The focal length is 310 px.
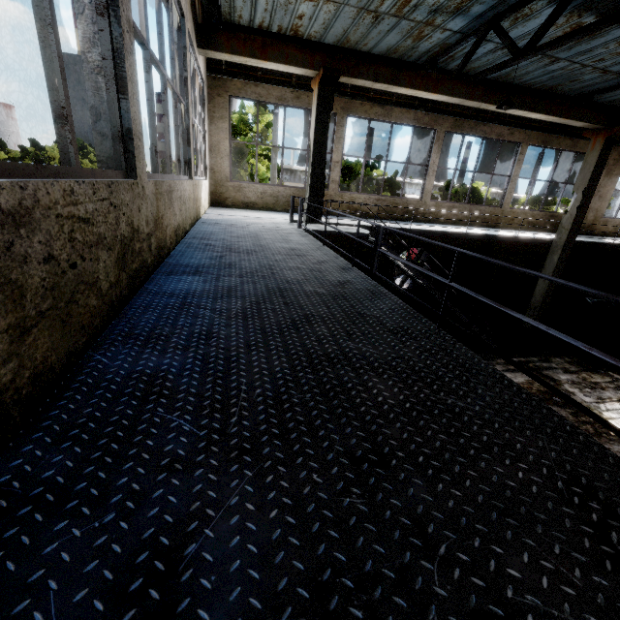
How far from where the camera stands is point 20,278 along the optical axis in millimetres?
1224

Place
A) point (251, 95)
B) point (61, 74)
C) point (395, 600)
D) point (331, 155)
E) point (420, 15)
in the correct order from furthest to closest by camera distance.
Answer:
point (331, 155), point (251, 95), point (420, 15), point (61, 74), point (395, 600)

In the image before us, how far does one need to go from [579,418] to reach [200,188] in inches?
458

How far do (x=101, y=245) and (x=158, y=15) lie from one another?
394cm

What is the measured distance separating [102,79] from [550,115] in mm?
12438

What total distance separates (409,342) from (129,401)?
1799mm

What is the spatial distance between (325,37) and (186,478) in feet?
41.9

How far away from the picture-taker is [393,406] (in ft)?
5.19

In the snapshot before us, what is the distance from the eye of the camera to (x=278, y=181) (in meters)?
28.4

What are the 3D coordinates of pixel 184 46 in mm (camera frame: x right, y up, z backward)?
(-2259, 4736, -5582)

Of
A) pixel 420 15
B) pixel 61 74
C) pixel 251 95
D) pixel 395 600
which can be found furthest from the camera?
pixel 251 95

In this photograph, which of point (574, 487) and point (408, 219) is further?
point (408, 219)

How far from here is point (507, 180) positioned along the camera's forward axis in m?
13.7

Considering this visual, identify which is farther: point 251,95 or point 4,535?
point 251,95

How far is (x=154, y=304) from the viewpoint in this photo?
2512mm

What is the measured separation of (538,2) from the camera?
7348 millimetres

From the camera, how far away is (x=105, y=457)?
45.2 inches

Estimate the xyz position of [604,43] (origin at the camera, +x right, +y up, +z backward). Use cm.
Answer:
(833, 754, -876)

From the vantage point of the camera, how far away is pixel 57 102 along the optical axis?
167cm

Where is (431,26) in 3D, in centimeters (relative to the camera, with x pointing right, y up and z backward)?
(343, 798, -873)

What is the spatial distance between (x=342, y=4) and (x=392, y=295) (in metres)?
9.18

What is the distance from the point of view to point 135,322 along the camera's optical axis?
2.19 metres

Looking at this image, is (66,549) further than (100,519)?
No
